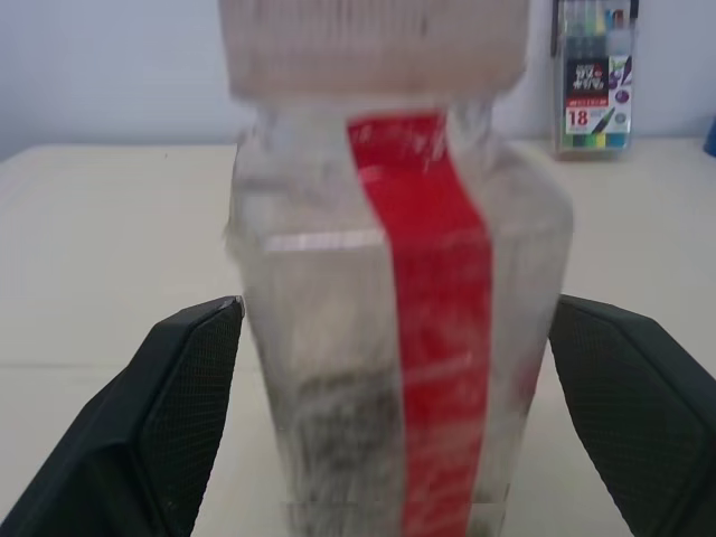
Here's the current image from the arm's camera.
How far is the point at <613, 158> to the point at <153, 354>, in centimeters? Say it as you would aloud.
fifty-three centimetres

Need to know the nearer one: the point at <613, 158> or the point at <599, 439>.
the point at <599, 439>

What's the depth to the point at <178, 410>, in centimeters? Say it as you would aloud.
six centimetres

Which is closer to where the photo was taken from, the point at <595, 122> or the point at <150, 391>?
the point at <150, 391>

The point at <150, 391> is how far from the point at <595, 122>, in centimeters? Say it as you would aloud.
forty-nine centimetres

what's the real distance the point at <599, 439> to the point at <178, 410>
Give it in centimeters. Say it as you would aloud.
seven centimetres

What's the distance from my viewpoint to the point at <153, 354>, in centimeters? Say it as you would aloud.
seven centimetres

